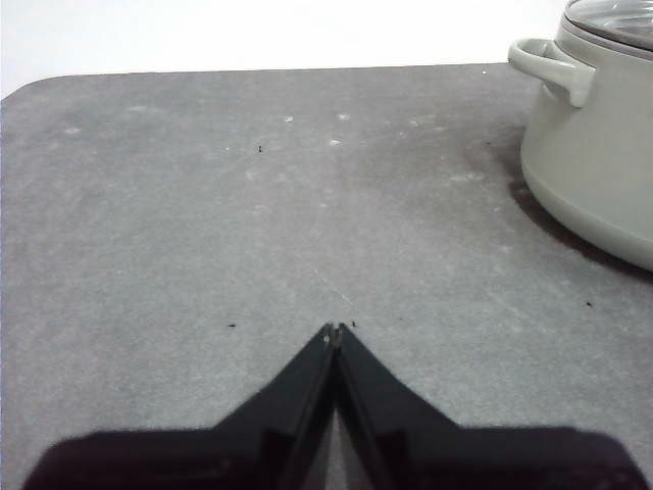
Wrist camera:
**Question:** Tell me how far into the scene the point at x=128, y=26 sits, measured from the camera.
**Answer:** 65.3 centimetres

**Question:** how far past the point at x=117, y=123 is the point at x=546, y=26, depth-wise
**Answer:** 17.4 centimetres

**Question:** Tell me the distance between the camera and the point at x=325, y=270.
**Answer:** 31.8 centimetres

**Question:** Estimate how far from the lens the point at x=353, y=251 is.
**Answer:** 33.4 centimetres

**Question:** What's the depth to the point at x=16, y=397?
**Answer:** 23.8 centimetres

